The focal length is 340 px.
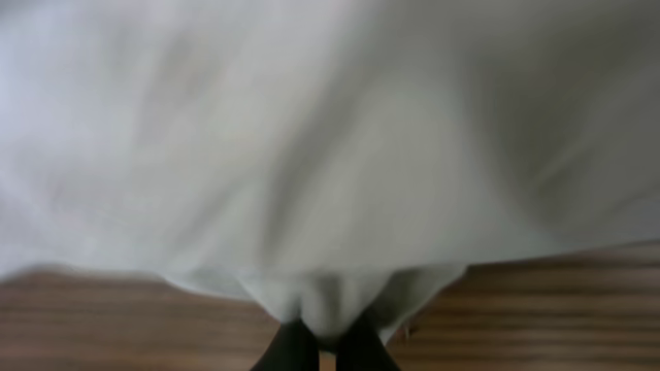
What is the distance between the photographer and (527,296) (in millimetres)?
97

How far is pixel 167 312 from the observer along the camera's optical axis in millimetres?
107

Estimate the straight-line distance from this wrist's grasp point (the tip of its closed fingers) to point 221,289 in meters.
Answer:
0.04

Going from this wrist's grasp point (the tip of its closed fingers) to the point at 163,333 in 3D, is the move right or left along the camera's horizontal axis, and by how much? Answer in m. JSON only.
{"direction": "left", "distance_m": 0.055}

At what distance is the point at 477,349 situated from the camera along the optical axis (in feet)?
0.35

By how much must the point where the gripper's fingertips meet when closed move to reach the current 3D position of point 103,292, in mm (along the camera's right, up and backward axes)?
(-71, 0, -10)

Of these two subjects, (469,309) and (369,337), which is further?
(469,309)

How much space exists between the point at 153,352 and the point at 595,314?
0.14 metres

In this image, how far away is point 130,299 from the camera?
4.16 inches

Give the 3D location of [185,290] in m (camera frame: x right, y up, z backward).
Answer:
(-0.046, -0.033, -0.105)

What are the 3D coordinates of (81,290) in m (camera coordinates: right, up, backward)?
(-0.079, -0.033, -0.105)

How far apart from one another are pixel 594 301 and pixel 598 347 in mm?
20

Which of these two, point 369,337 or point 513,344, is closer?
point 369,337

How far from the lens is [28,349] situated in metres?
0.12

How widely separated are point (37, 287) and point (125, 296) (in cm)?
2.9

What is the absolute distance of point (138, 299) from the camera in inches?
4.16

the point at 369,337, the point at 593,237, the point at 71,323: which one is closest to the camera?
the point at 369,337

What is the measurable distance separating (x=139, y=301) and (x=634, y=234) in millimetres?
145

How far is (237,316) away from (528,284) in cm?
8.9

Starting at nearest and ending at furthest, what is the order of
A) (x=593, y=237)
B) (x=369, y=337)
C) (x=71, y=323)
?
1. (x=369, y=337)
2. (x=593, y=237)
3. (x=71, y=323)

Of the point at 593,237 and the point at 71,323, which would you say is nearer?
the point at 593,237

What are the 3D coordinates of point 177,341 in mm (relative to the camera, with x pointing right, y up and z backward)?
(-52, -53, -112)

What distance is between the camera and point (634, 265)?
91 mm

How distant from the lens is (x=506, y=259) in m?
0.09

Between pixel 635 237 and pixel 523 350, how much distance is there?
47 mm

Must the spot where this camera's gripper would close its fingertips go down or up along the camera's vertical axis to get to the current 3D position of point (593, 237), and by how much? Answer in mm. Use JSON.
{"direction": "up", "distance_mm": 20}

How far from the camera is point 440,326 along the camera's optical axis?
10.3 centimetres
